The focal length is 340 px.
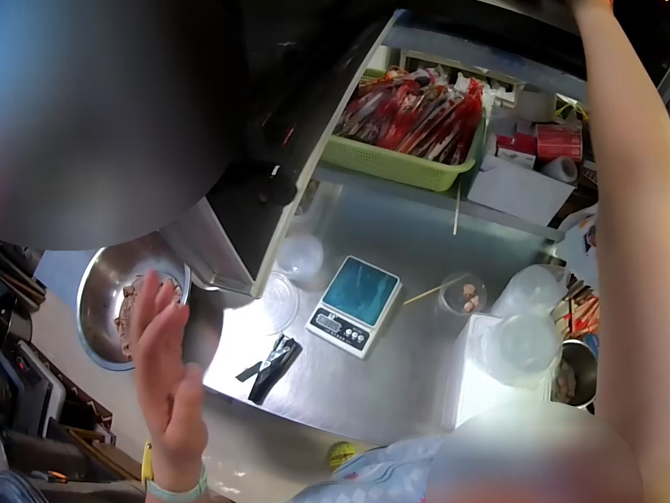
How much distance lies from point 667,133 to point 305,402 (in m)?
0.759

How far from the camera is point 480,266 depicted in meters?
0.862

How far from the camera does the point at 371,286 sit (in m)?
0.770

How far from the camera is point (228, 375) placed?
71.7cm

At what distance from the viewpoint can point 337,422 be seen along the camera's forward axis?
65.3 cm

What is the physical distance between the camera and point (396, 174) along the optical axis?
0.608 metres

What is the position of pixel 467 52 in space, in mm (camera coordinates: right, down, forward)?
(154, -256, 349)

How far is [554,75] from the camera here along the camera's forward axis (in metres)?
0.324

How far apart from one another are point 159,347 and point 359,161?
19.85 inches

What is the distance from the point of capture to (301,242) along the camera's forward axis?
2.761 feet

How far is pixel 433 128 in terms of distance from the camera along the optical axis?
0.609 meters

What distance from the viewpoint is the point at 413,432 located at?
63.7 cm

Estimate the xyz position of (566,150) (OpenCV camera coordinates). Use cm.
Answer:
(39.3, -18.3, 46.4)

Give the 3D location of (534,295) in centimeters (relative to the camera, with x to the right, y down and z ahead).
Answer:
(37.0, 8.2, 54.5)
